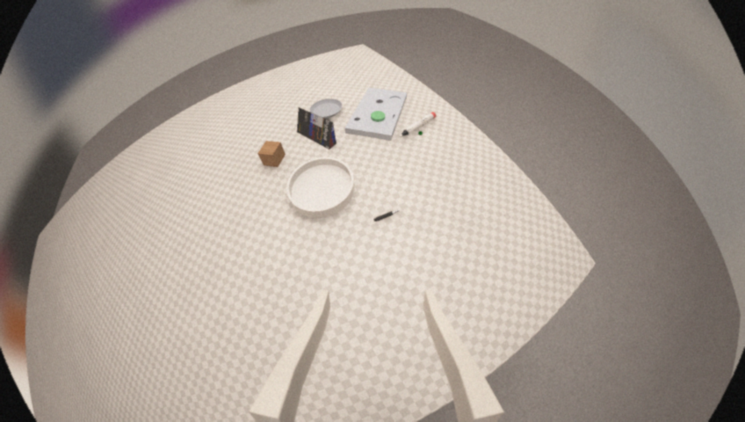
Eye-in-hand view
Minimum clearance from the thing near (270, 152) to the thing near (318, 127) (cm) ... 6.4
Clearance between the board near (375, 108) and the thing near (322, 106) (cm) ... 3.7
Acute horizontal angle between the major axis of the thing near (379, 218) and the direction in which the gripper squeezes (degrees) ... 25
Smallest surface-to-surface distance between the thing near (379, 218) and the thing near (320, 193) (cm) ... 5.5
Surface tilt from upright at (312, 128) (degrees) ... 22
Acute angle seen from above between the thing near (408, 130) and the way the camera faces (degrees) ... 49
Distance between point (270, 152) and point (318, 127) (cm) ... 11.4
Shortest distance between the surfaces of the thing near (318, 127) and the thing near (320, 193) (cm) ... 4.3
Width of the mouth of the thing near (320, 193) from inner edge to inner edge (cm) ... 11.4
